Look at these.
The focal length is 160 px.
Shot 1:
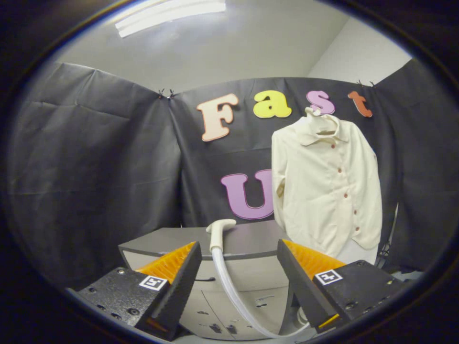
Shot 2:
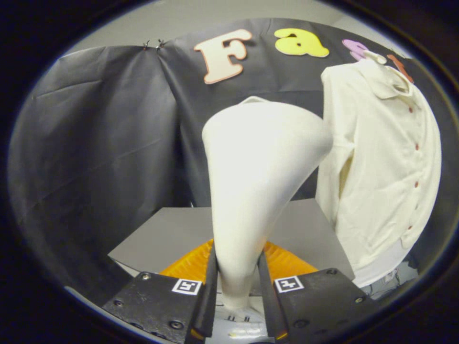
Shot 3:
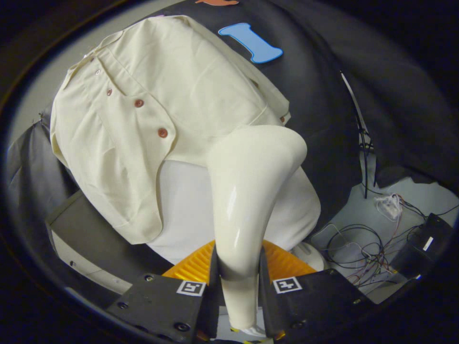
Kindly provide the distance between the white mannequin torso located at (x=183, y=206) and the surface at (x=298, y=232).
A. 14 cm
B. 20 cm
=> B.
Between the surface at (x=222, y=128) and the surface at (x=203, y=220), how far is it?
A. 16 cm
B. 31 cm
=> A.
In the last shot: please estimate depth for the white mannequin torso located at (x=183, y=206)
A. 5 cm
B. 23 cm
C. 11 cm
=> B.
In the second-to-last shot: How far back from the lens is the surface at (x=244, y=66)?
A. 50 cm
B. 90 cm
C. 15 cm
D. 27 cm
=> A.
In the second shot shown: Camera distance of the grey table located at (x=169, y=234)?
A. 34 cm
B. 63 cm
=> A.
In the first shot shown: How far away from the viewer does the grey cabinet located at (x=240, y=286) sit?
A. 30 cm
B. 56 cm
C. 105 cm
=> A.
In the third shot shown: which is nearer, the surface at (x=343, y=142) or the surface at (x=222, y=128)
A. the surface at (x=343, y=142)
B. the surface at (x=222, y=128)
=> B.
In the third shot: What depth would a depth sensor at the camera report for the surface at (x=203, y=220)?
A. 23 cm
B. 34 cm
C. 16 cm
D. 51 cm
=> A.
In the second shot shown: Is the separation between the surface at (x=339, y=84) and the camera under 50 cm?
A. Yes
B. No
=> A.
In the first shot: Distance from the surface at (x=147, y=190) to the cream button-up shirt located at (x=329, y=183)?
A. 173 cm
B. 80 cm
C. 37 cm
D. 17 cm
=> B.
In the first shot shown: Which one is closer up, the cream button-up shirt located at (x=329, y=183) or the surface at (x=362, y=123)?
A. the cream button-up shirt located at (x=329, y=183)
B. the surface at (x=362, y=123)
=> A.
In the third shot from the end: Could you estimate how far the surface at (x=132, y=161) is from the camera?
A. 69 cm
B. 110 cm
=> A.
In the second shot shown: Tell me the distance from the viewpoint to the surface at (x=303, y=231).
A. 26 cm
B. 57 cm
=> A.
